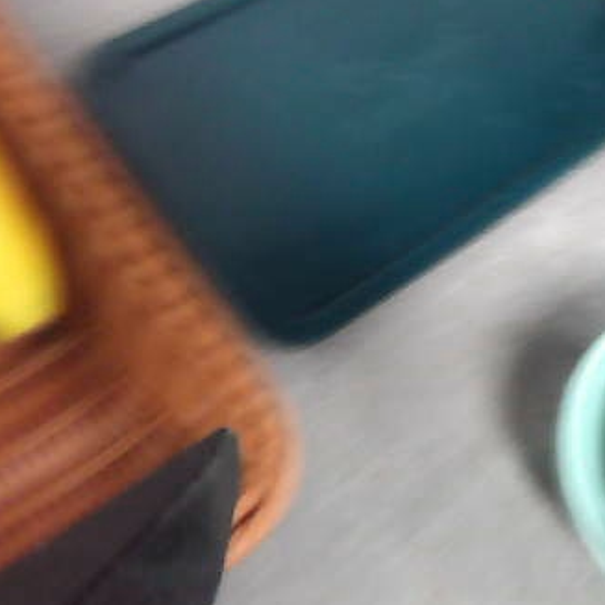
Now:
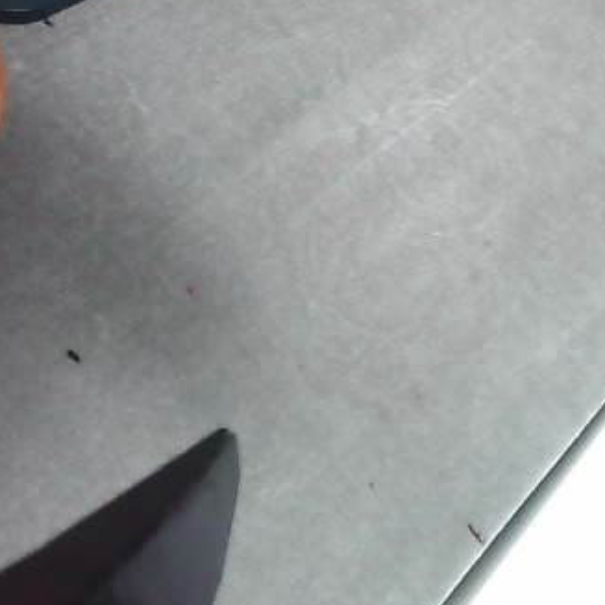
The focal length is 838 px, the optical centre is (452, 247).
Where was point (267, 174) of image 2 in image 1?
[501, 481]
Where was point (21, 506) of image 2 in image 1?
out of view
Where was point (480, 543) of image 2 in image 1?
out of view
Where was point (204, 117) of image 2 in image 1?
[447, 426]
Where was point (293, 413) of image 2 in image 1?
out of view
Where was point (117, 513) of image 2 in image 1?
on the gripper
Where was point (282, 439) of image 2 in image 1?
out of view
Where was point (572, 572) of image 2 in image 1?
out of view
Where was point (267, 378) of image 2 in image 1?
out of view
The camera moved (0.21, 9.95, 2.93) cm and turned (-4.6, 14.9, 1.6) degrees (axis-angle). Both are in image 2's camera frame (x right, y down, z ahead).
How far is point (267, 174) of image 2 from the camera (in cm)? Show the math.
Same point in image 1: (501, 481)
Lens distortion: small
Corrected for the turn = (501, 481) rotated by (4.6, -14.9, -1.6) degrees = (287, 415)
Parallax in y = 415 - 174 = 241 px
Pixels from centre = 415 - 247 = 168 px
Depth = (focal length · move down - pixels from centre · move ahead) / parallax = (838 · 9.95 - 168 · 2.93) / 241 = (8338.1 - 492.24) / 241 = 7845.86 / 241 = 32.6 cm
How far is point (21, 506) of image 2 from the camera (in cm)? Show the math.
Same point in image 1: out of view, so can't triangulate
Estimated depth ≈ 26.3 cm
